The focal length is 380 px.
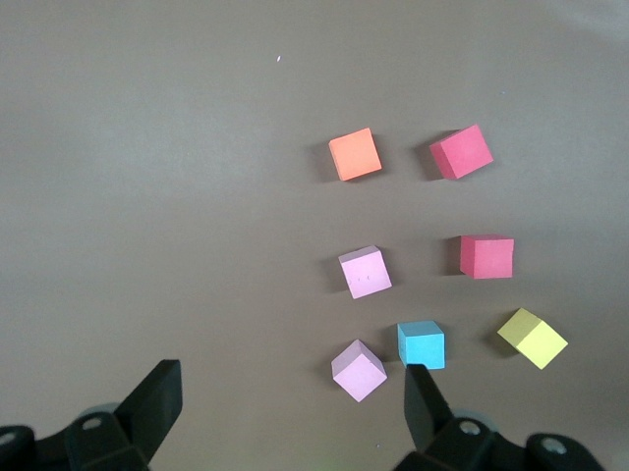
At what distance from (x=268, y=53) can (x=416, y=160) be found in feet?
0.942

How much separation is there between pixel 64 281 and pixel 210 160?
1.073 ft

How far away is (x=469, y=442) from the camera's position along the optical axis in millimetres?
99

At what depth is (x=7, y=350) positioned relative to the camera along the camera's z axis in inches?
25.97

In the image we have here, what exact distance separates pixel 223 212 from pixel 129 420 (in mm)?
531

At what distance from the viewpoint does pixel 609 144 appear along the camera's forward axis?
0.613 metres

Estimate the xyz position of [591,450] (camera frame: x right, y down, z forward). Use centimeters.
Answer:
(49.9, 38.6, 69.1)

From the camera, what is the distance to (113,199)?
622mm

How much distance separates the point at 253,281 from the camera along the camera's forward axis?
644mm

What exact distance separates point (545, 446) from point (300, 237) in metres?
0.548

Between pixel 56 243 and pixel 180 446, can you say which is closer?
pixel 56 243

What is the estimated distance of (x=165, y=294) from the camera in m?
0.646

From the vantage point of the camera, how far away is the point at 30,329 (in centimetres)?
65.4

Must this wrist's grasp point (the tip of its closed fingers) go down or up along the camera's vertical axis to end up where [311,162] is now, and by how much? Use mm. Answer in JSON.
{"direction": "up", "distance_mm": 187}

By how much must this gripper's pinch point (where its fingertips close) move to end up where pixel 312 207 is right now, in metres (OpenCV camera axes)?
(0.001, -0.115, 0.462)

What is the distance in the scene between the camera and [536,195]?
2.052ft

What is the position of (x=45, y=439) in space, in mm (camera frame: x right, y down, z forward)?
(-76, 56, 106)

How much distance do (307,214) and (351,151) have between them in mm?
131

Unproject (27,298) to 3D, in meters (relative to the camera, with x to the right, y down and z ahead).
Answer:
(-0.498, 0.101, 0.646)

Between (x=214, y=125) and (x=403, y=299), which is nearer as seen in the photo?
(x=214, y=125)

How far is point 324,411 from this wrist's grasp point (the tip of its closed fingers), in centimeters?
57.1

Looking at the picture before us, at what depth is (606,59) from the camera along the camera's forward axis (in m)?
0.594

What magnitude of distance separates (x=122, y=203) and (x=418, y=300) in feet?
1.707

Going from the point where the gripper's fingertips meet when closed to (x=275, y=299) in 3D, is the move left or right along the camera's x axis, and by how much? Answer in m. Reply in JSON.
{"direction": "left", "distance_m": 0.061}
